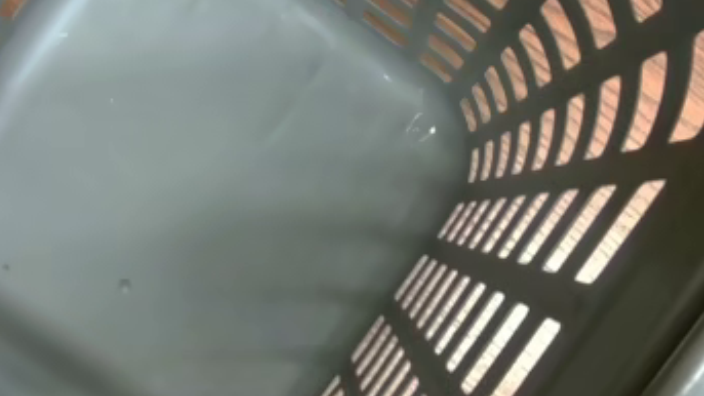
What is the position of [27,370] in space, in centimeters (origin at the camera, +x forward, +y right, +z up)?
(34.6, -16.8, -9.0)

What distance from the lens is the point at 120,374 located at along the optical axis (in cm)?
34.5

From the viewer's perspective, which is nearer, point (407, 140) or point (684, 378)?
point (684, 378)

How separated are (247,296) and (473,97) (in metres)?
0.152

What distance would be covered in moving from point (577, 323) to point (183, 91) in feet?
0.914

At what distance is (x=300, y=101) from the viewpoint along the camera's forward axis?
353 millimetres

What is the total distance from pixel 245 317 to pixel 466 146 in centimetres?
14.4

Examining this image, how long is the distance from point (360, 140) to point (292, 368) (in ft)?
0.406

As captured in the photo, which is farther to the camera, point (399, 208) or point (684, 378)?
point (399, 208)

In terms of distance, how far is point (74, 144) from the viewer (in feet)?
1.161

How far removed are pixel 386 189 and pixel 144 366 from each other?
0.511 ft

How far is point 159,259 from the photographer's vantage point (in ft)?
1.145

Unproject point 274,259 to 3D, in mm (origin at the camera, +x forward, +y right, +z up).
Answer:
(348, -40, -32)

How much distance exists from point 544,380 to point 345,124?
0.821ft

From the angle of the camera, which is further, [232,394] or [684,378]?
[232,394]

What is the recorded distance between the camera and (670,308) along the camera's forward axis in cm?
10.2

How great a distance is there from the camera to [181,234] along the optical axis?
35.0 centimetres

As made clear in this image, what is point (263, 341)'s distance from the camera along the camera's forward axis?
1.132 feet

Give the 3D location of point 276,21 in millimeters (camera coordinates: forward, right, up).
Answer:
(356, -39, 90)

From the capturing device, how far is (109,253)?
0.350 m

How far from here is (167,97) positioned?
1.164 ft
